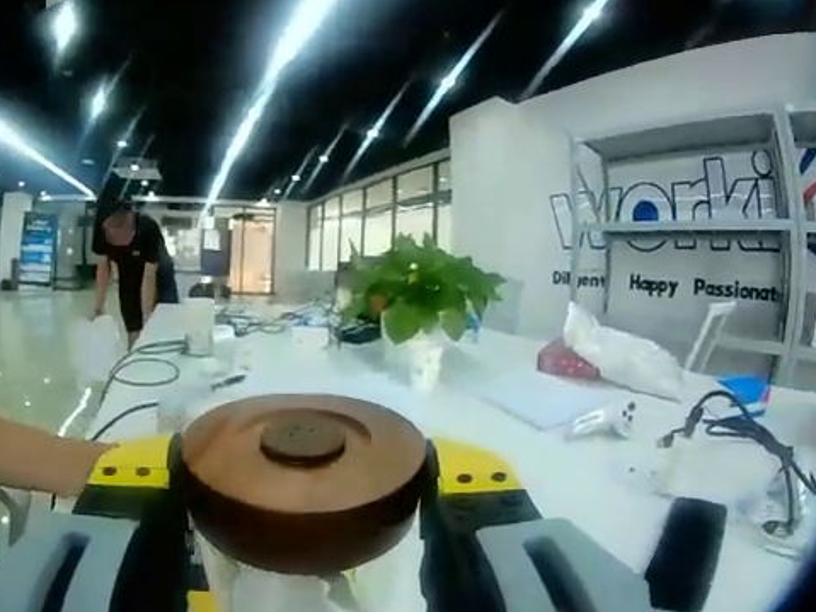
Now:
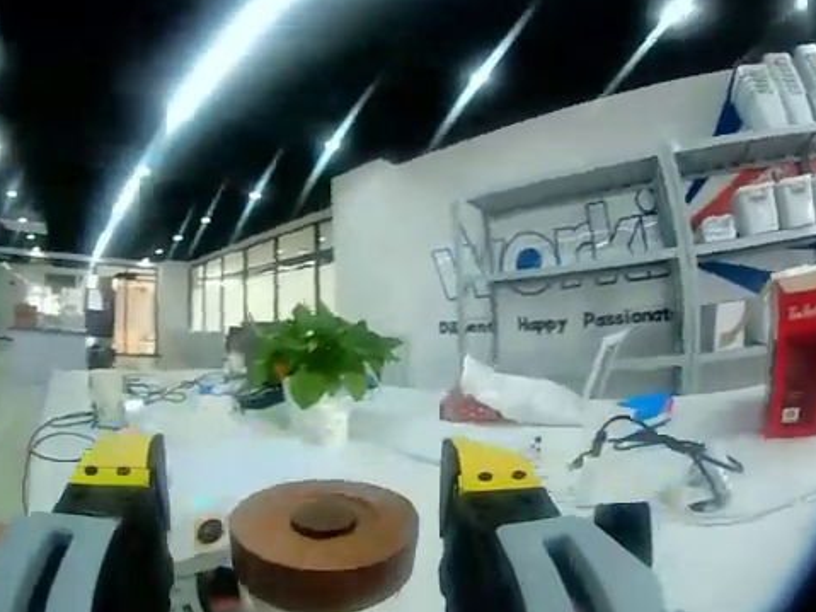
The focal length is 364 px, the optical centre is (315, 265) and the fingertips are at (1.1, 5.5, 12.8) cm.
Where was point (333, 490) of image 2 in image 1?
[323, 406]
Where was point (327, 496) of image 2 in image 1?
[312, 413]
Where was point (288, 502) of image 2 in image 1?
[259, 416]
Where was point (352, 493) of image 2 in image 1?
[346, 410]
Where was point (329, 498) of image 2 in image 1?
[313, 415]
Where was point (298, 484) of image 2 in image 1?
[285, 397]
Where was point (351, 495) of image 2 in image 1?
[343, 412]
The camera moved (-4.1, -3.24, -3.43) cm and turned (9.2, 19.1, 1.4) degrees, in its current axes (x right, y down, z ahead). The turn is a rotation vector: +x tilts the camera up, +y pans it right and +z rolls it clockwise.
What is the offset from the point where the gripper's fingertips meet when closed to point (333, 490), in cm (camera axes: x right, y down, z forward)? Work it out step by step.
In image 1: (323, 406)
Lens distortion: significant, but it mostly cancels in the depth
With the camera's turn undone = (323, 406) rotated by (-9.2, -19.1, -1.4) degrees = (198, 490)
Parallax in x = 198 - 333 = -135 px
Pixels from centre = 198 - 315 = -117 px
Depth = (focal length · move right - pixels from centre · move ahead) / parallax = (364 · (-4.1) - (-117) · (-3.43)) / (-135) = (-1492.4 - 401.31) / (-135) = -1893.71 / (-135) = 14.0 cm
Right of the camera ≈ 0.8 cm
Down from the camera ≈ 10.0 cm
Offset = (right, down, depth) - fingertips = (0.8, 10.0, 14.0) - (1.1, 5.5, 12.8) = (-0.3, 4.5, 1.2) cm
Would the fingertips close on that exact spot? no
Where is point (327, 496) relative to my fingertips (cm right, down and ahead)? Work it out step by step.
In image 1: (312, 413)
Lens distortion: significant, but it mostly cancels in the depth
With the camera's turn undone = (312, 413) rotated by (-9.2, -19.1, -1.4) degrees = (184, 501)
Parallax in x = 184 - 327 = -143 px
Pixels from centre = 184 - 315 = -131 px
Depth = (focal length · move right - pixels from centre · move ahead) / parallax = (364 · (-4.1) - (-131) · (-3.43)) / (-143) = (-1492.4 - 449.33) / (-143) = -1941.73 / (-143) = 13.6 cm
Right of the camera ≈ 0.6 cm
Down from the camera ≈ 10.1 cm
Offset = (right, down, depth) - fingertips = (0.6, 10.1, 13.6) - (1.1, 5.5, 12.8) = (-0.5, 4.6, 0.8) cm
Would the fingertips close on that exact spot? no
